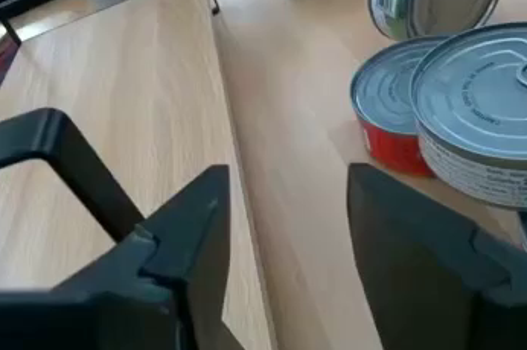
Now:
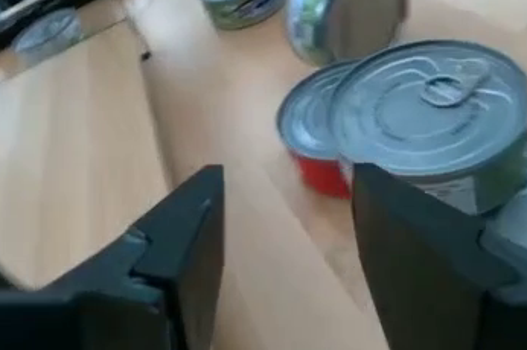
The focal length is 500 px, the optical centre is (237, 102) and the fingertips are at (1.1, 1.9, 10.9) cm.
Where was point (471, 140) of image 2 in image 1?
out of view
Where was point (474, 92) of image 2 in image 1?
out of view
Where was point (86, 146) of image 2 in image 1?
[153, 93]
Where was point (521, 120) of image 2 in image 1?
out of view
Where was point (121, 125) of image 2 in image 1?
[189, 76]
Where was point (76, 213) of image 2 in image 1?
[144, 161]
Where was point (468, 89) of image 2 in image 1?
out of view
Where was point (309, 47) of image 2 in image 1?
[392, 19]
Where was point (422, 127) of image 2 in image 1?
[517, 110]
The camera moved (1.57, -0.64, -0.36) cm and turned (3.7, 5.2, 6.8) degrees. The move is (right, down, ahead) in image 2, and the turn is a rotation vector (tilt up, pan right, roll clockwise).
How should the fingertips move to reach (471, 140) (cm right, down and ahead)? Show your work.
Same point in image 1: out of view, so can't triangulate
Depth ≈ 19.7 cm
Right of the camera = (x - centre x) × depth / focal length = (471 - 237) × 19.7 / 500 = 9.2 cm
Down from the camera = (y - centre y) × depth / focal length = (140 - 102) × 19.7 / 500 = 1.5 cm
Offset = (right, down, depth) - fingertips = (9.2, 1.5, 19.7) - (1.1, 1.9, 10.9) = (8.1, -0.4, 8.8) cm
Is that point where the fingertips would close? no
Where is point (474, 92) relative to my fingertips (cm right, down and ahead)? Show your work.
Same point in image 1: out of view, so can't triangulate
Depth ≈ 21.7 cm
Right of the camera = (x - centre x) × depth / focal length = (474 - 237) × 21.7 / 500 = 10.3 cm
Down from the camera = (y - centre y) × depth / focal length = (92 - 102) × 21.7 / 500 = -0.4 cm
Offset = (right, down, depth) - fingertips = (10.3, -0.4, 21.7) - (1.1, 1.9, 10.9) = (9.2, -2.3, 10.8) cm
Is that point where the fingertips would close? no
